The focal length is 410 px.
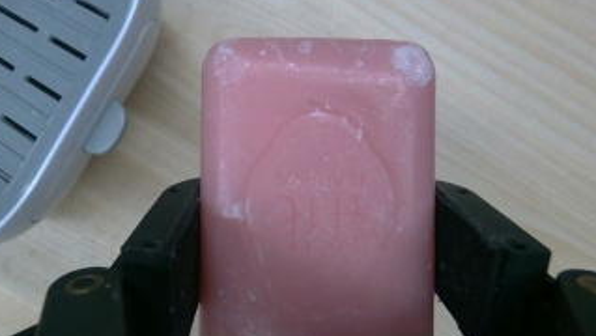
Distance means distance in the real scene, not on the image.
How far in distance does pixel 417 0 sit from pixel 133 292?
17.9 cm

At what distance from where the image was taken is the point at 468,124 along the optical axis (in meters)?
0.19

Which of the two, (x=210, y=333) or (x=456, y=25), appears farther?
(x=456, y=25)

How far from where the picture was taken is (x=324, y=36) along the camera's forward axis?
18.8 cm

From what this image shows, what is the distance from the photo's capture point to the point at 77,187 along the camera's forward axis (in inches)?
6.92

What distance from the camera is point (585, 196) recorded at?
0.657 feet

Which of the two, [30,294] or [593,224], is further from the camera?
[593,224]

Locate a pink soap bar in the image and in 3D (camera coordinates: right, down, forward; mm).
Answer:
(316, 206), at (4, 8, 79)

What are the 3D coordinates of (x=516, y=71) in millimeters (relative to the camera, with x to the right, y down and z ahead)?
(102, -45, 197)

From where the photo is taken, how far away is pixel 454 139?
0.19 metres

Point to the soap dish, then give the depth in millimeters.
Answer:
(2,99), 141 millimeters

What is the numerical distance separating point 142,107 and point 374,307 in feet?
0.46

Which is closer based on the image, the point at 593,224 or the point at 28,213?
the point at 28,213

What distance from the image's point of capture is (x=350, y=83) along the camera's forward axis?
0.263ft

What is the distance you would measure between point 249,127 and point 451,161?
139mm

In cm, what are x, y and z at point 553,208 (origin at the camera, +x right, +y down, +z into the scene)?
(12.2, 1.9, 19.9)

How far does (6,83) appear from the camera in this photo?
142mm

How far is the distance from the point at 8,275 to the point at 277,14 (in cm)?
16.8

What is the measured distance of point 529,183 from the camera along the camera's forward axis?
19.7cm
